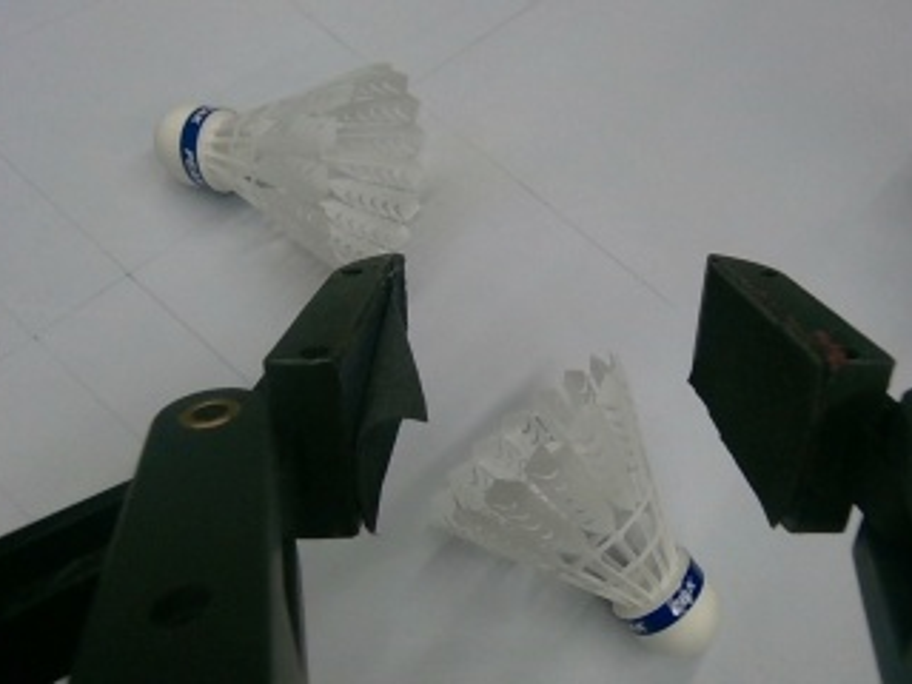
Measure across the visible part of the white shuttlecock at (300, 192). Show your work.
Real span ≈ 4.3 cm
Edge pixels: (281, 100), (313, 253)
Apparent span = √((313 − 281)² + (253 − 100)²) = 156 px
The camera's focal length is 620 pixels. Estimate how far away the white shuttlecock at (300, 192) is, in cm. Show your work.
Depth = focal length × real span ÷ apparent span = 620 × 4.3 ÷ 156 = 17.1 cm
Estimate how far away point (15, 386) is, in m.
0.170
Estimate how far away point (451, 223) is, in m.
0.221
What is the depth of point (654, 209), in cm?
24.3
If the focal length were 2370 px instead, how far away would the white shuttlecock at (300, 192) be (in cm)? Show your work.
Depth = focal length × real span ÷ apparent span = 2370 × 4.3 ÷ 156 = 65.3 cm
